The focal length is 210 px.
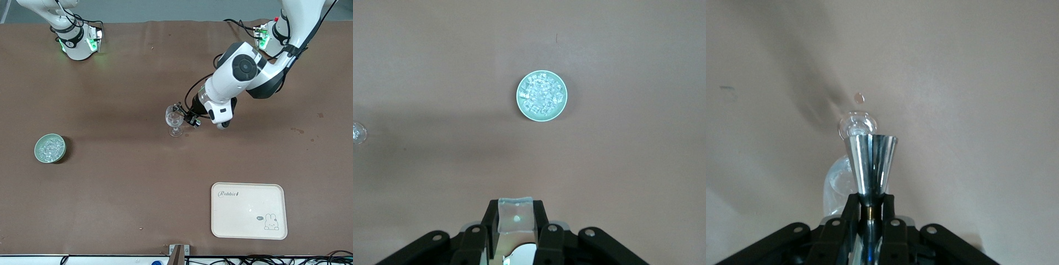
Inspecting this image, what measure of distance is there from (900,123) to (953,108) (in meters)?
0.097

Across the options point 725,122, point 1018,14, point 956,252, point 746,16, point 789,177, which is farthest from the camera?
point 789,177

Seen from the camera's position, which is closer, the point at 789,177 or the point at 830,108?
the point at 830,108

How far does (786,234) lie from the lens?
0.106 meters

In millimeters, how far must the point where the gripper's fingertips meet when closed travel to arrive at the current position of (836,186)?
120

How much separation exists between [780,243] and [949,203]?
1.549ft

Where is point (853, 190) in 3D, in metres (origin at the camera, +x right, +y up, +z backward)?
(-0.037, -0.068, -0.259)

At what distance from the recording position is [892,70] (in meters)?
0.332

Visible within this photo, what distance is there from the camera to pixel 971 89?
1.178 feet

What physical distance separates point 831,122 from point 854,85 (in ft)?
0.251

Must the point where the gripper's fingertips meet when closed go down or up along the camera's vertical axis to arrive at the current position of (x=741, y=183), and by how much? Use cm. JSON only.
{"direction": "down", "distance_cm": 3.4}

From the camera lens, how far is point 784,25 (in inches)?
11.26

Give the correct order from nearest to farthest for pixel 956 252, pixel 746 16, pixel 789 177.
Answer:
pixel 956 252 → pixel 746 16 → pixel 789 177

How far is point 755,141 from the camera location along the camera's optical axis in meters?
0.373

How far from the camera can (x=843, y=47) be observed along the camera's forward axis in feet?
1.008

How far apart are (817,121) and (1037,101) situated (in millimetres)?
395

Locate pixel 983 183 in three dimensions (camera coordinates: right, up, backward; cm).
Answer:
(22.4, -11.0, -48.2)

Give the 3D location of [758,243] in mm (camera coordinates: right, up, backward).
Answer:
(-59, -51, -100)

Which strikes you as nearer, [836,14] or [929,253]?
[929,253]

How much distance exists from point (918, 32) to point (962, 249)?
0.290 m

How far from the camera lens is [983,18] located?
11.95 inches

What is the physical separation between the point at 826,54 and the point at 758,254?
0.277m

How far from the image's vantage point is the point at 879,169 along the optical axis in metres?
0.142

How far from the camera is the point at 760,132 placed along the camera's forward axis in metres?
0.365

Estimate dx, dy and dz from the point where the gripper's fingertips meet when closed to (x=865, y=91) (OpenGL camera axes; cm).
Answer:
(-2.0, 13.2, -18.1)

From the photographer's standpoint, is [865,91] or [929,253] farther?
[865,91]

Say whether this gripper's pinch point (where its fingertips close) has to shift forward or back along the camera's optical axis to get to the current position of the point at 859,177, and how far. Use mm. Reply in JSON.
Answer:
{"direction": "back", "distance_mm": 19}
